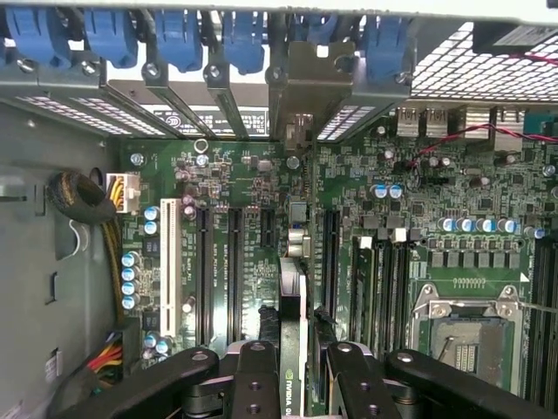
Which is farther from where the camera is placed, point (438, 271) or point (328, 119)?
point (438, 271)

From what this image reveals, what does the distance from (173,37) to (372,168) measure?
157 mm

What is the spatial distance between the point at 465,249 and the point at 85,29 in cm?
23.4

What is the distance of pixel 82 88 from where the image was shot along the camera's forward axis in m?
0.113

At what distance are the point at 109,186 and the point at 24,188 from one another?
4.8 cm

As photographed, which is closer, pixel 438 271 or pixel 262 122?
pixel 262 122

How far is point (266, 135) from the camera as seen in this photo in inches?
8.24

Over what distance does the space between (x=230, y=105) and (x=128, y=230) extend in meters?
0.126

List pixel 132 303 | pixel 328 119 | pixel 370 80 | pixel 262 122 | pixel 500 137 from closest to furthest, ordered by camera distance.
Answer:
pixel 370 80, pixel 328 119, pixel 262 122, pixel 500 137, pixel 132 303

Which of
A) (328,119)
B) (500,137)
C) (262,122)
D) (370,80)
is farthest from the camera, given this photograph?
(500,137)

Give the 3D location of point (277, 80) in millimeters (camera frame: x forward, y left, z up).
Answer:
(113, 0, 44)

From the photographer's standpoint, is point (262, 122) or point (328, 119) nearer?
point (328, 119)

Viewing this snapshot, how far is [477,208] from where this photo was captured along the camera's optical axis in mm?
226

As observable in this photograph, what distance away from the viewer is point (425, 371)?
92 millimetres

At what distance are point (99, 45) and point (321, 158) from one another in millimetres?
147

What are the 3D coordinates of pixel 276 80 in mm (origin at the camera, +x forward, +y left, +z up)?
(113, 0, 44)

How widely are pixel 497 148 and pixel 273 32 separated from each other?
0.509ft

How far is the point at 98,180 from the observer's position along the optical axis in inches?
8.25

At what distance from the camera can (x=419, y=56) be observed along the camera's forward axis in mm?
126

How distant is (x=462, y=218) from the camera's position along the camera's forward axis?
0.222 metres

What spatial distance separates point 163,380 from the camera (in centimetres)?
8.6

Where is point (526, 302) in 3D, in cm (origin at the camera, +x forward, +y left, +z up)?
(22.2, -16.2, -5.8)

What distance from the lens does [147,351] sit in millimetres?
218
